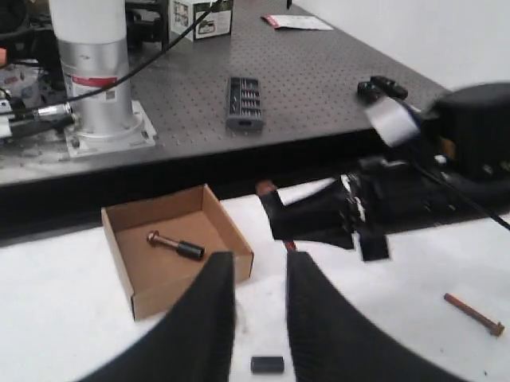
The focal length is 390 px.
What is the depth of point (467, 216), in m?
0.295
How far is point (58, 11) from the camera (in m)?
0.505
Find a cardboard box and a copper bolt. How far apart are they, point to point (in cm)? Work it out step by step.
Cardboard box: pixel (154, 274), depth: about 49.7 cm
Copper bolt: pixel (495, 328), depth: about 48.3 cm
Offset across the image: about 42.2 cm
Depth offset = 49.7 - 48.3 = 1.4 cm
Straight-line distance = sqrt(offset across the image^2 + depth offset^2) = sqrt(42.2^2 + 1.4^2) = 42.2 cm
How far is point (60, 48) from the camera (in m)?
0.542
